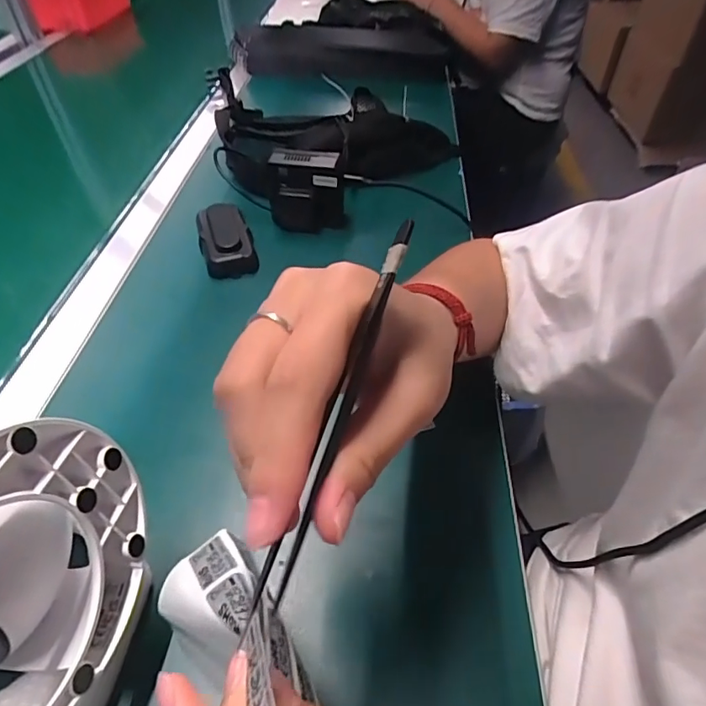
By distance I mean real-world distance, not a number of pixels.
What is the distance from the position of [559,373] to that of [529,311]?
0.047 metres

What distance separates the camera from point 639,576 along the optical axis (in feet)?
0.873

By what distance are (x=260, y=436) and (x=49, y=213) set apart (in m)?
1.445

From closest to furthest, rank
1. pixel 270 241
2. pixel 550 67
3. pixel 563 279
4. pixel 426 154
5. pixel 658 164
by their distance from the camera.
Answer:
pixel 563 279 → pixel 270 241 → pixel 426 154 → pixel 550 67 → pixel 658 164

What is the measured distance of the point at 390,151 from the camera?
58.2 cm

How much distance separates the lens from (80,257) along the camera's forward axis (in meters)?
1.398

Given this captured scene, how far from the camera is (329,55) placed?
0.817 m

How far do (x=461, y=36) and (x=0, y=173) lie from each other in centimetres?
110.4

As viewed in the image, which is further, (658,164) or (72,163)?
(658,164)

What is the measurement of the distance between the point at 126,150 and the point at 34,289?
0.469 m

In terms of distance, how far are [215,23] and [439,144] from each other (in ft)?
5.145

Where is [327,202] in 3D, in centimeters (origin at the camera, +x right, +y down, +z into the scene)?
(-2.7, -15.9, 52.0)

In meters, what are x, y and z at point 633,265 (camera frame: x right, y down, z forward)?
(0.144, -0.045, 0.252)

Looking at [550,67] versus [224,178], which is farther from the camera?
[550,67]

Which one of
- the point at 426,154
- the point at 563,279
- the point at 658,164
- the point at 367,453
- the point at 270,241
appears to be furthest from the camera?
the point at 658,164

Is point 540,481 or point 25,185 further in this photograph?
point 25,185

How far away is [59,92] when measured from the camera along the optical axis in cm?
108.6

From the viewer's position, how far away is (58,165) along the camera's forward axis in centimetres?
121.2

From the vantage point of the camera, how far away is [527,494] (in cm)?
101.6

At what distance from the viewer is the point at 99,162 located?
1253 millimetres

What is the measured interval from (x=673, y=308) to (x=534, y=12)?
44.98 inches

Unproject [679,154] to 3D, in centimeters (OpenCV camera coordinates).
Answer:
(129.8, -79.0, 195.2)

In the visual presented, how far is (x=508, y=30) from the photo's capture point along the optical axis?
1.064 m
